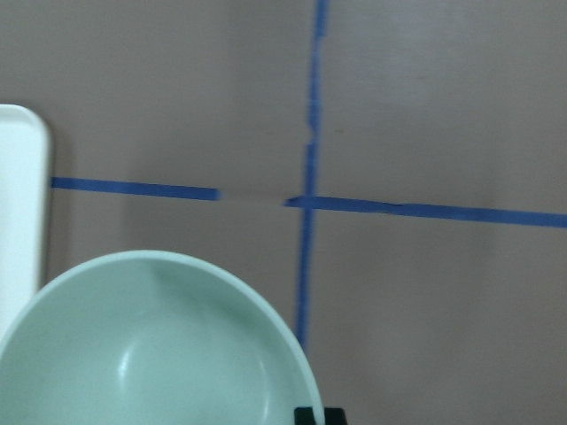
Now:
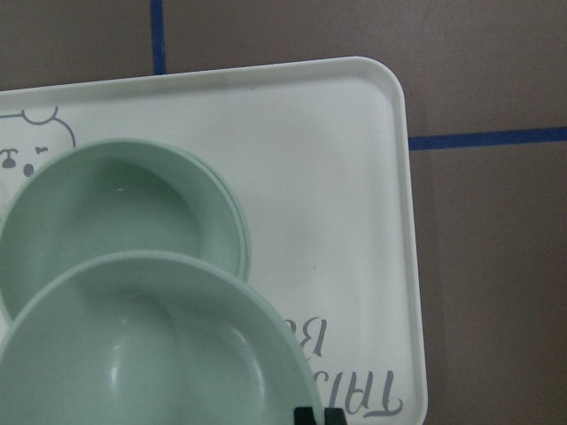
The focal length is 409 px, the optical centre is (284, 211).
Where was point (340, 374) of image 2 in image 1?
out of view
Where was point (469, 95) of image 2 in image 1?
[112, 145]
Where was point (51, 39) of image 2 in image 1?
out of view
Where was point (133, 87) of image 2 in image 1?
out of view
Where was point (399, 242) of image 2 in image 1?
[37, 260]
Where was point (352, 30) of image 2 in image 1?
[33, 77]
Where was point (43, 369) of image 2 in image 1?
out of view
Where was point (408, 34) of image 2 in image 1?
[75, 86]
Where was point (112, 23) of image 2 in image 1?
out of view
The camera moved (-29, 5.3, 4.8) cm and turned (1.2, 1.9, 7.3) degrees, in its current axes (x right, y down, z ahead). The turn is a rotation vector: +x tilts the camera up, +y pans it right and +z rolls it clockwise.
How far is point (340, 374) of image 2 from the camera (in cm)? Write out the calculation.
In image 1: out of view, so can't triangulate
Estimated depth ≈ 28.4 cm
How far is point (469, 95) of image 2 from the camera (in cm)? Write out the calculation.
In image 1: (112, 145)
Lens distortion: small
Corrected for the turn = (112, 145) rotated by (-1.2, -1.9, -7.3) degrees = (90, 176)
Disparity in x = 90 − 469 = -379 px
Pixels from centre = 90 − 284 = -194 px
Depth = (focal length × move right − pixels from centre × move ahead) / disparity = (409 × (-29) − (-194) × 4.8) / (-379) = (-11861 − (-931.2)) / (-379) = -10929.8 / (-379) = 28.8 cm
